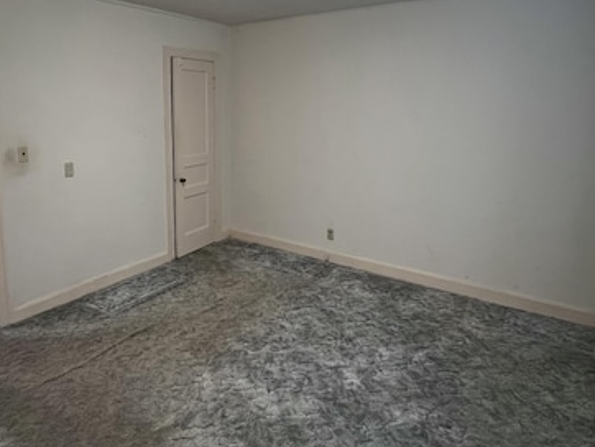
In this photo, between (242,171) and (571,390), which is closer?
(571,390)

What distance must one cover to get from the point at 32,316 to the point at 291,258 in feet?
8.02

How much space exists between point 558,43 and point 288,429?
316 cm

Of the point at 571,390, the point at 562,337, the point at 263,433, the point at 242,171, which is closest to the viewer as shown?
the point at 263,433

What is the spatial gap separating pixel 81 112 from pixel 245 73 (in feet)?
6.49

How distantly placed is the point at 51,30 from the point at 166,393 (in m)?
2.67

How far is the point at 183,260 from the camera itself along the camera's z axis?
14.9ft

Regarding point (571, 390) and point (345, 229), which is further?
point (345, 229)

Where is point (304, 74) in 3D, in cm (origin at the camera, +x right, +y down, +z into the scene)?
(6, -153, 433)

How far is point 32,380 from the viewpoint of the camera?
8.46 feet

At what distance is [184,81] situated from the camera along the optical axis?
4.24 metres

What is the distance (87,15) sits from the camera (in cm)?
319

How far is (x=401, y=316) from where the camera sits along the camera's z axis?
359 centimetres

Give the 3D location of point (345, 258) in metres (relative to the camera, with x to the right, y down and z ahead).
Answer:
(0.46, 0.32, 4.57)

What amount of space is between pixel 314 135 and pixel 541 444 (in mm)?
3005

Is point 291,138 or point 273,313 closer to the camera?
point 273,313

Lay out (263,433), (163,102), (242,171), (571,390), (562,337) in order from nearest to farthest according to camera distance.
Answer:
(263,433) → (571,390) → (562,337) → (163,102) → (242,171)

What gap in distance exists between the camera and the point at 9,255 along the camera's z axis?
3034mm

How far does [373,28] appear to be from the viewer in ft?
12.7

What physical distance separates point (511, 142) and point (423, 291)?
1441mm

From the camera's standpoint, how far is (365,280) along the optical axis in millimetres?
4232

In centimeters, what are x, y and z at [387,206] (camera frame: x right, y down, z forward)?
(81, -19, 422)

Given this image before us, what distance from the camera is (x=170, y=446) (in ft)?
7.25
